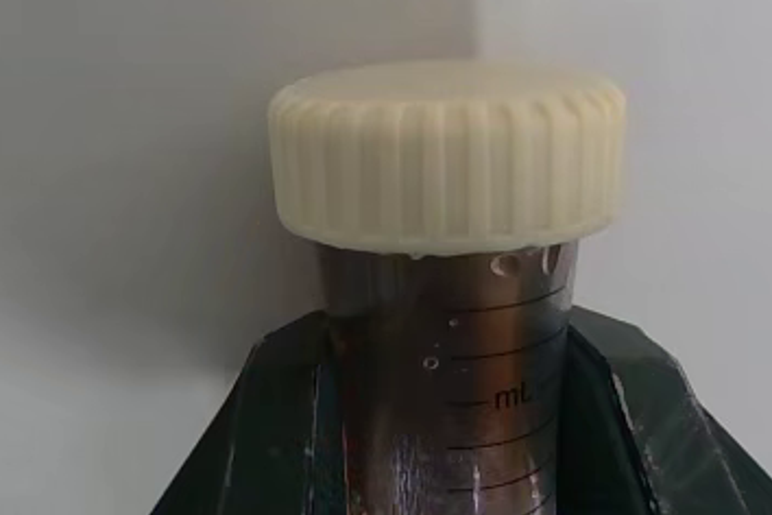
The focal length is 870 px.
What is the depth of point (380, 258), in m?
0.077
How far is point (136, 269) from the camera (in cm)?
9.6
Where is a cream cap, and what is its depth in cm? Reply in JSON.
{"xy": [450, 158], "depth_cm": 7.0}
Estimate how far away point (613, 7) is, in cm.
10.2
